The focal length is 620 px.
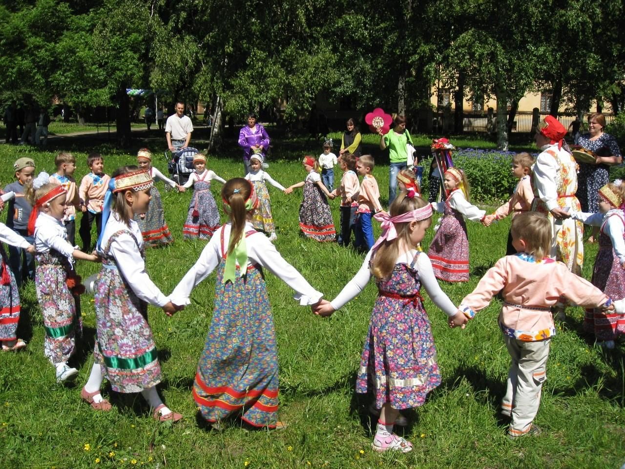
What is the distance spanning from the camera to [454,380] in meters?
5.11

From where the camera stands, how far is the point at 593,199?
28.7 feet

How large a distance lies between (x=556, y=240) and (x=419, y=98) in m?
19.6

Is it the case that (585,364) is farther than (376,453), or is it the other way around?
(585,364)

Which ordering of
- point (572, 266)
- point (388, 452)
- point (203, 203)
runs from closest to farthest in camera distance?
point (388, 452) → point (572, 266) → point (203, 203)

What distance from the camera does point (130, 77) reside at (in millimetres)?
21312

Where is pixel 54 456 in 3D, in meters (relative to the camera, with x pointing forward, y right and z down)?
(4.26, -1.76, 1.51)

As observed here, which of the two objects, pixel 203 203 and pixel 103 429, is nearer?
pixel 103 429

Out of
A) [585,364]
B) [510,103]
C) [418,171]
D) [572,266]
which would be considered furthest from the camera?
[510,103]

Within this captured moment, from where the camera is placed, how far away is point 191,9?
68.3ft

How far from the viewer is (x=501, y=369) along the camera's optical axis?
531 centimetres

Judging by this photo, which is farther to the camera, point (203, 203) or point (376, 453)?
point (203, 203)

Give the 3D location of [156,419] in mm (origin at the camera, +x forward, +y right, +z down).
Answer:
(4559, -1134, 1352)

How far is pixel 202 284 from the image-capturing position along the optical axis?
7.53 m

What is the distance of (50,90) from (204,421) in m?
19.6

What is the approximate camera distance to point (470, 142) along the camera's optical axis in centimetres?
2997

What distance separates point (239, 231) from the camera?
13.8ft

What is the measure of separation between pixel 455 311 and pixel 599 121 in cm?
535

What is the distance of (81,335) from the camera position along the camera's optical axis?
5.70 m

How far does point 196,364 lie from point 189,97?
17.5 meters

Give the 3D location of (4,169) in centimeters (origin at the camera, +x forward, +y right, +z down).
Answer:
(1708, -841, -178)

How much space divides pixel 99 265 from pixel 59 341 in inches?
129

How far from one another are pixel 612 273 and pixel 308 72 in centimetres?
1545
